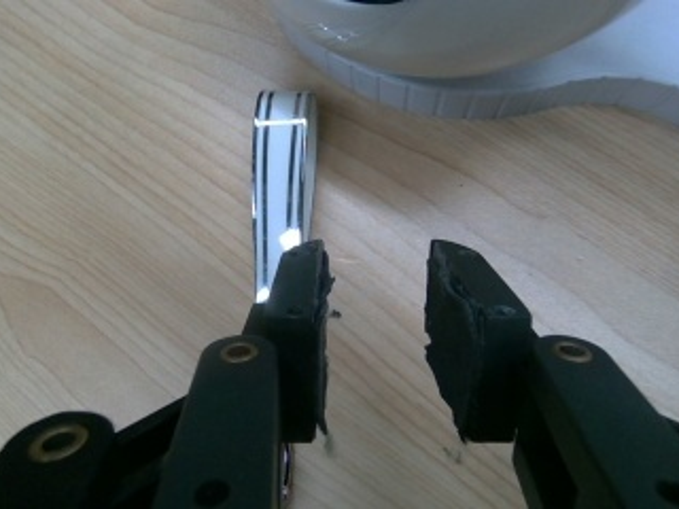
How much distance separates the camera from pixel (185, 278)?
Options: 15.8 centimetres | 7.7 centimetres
15.8 centimetres
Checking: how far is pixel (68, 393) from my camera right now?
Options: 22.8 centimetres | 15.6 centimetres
15.6 centimetres
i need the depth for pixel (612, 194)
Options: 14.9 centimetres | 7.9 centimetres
14.9 centimetres
